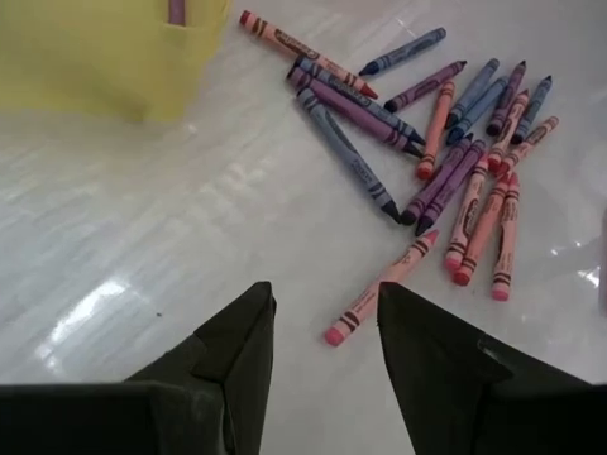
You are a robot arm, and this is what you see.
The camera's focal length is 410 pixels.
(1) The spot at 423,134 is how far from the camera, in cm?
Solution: Approximately 26.7 centimeters
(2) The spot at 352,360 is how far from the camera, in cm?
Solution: Approximately 19.5 centimeters
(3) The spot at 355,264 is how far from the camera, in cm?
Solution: Approximately 21.5 centimeters
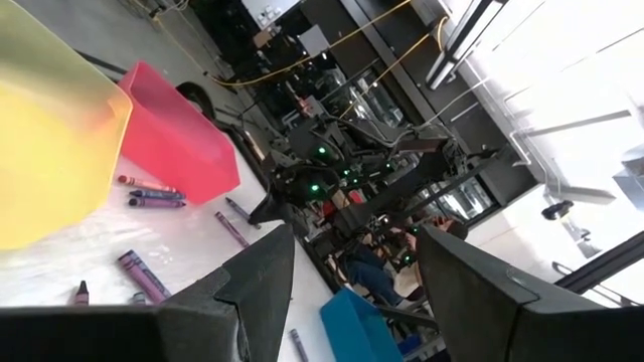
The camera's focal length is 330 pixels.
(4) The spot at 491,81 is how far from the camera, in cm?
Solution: Approximately 378.5 centimeters
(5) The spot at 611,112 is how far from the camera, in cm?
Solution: Approximately 273.1 centimeters
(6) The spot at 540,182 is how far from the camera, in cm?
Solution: Approximately 395.0 centimeters
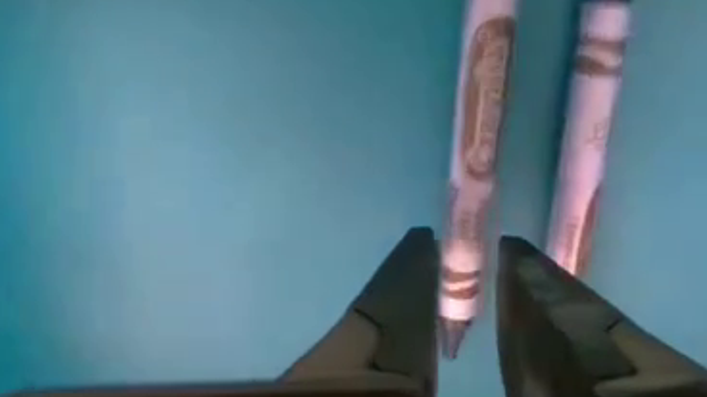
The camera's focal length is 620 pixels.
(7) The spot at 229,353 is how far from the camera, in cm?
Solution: Approximately 14.8 centimeters
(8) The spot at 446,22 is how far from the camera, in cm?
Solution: Approximately 10.7 centimeters
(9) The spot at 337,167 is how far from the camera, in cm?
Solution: Approximately 12.4 centimeters
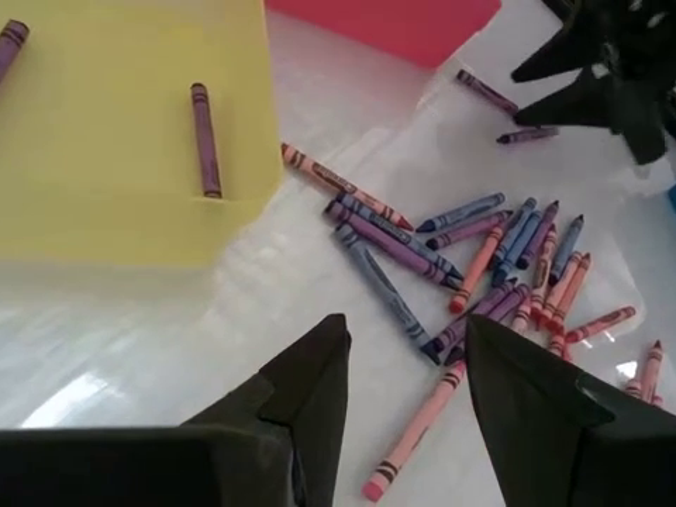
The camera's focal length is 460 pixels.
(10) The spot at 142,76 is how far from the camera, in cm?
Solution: Approximately 25.1 centimeters
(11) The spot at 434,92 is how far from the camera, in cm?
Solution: Approximately 37.7 centimeters
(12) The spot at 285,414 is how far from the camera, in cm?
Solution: Approximately 6.2 centimeters
